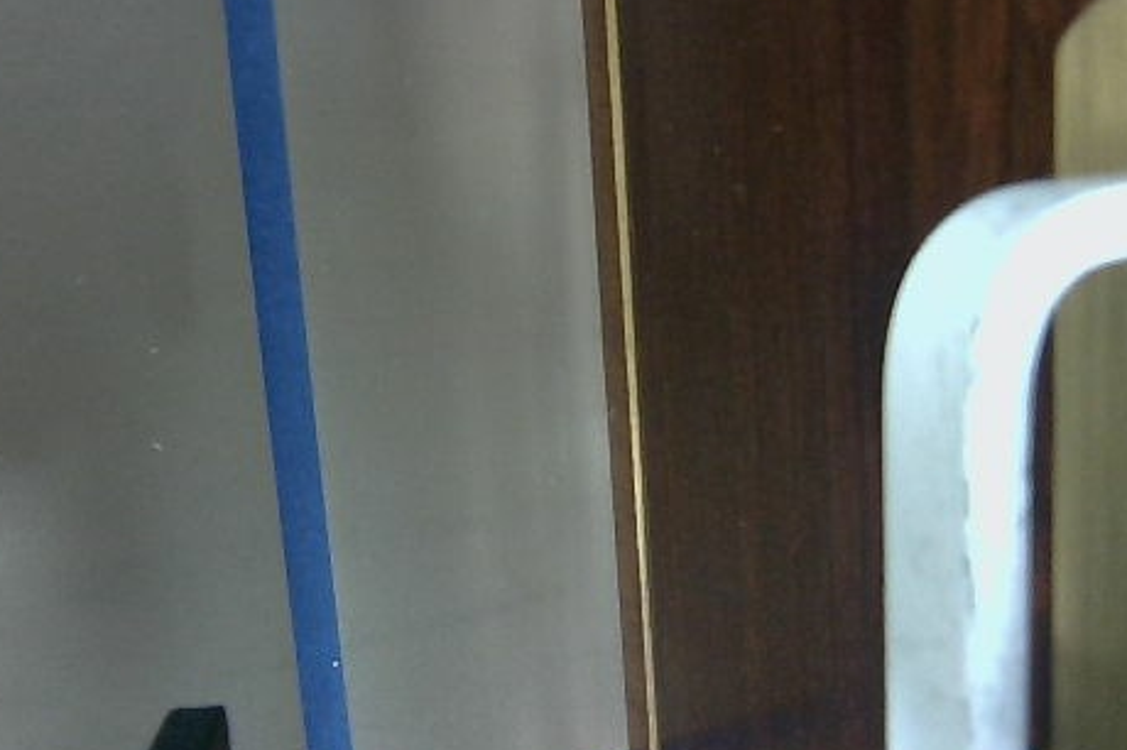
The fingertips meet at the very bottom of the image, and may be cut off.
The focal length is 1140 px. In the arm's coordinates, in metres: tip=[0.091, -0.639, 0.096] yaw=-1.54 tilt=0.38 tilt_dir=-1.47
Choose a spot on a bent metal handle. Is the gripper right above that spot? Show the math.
Bent metal handle: at (988, 283)
Spot straight below the gripper: (375, 545)
Offset right in the picture ≈ 0.029 m
Offset up in the picture ≈ 0.063 m
Picture right, in the arm's axes = (cos(yaw), sin(yaw)) = (cos(-1.54), sin(-1.54)) = (0.031, -1.000)
Picture up, in the arm's axes = (-sin(yaw), cos(yaw)) = (1.000, 0.031)
Move = offset right × picture right + offset up × picture up = 0.029 × (0.031, -1.000) + 0.063 × (1.000, 0.031) = (0.064, -0.027) m
Goal = tip + move = (0.091, -0.639) + (0.064, -0.027) = (0.155, -0.666) m
Distance to move = √(0.064² + (-0.027)²) = 0.069 m
Lined up (within 0.02 m)? 0.069 ≥ 0.02, so no
